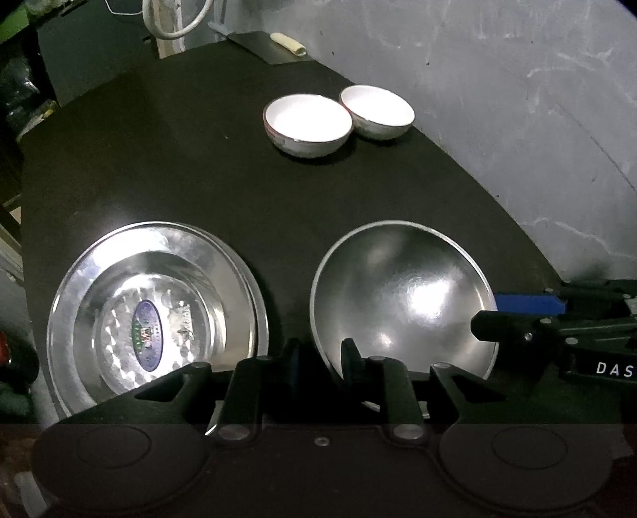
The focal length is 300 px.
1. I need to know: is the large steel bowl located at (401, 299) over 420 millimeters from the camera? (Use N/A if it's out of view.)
nope
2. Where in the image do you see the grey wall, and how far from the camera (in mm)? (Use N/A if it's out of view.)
(517, 100), 213 millimeters
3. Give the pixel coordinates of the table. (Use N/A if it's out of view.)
(159, 159)
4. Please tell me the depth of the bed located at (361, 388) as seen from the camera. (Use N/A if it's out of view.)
N/A
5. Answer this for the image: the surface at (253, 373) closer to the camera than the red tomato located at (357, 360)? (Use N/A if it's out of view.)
N/A
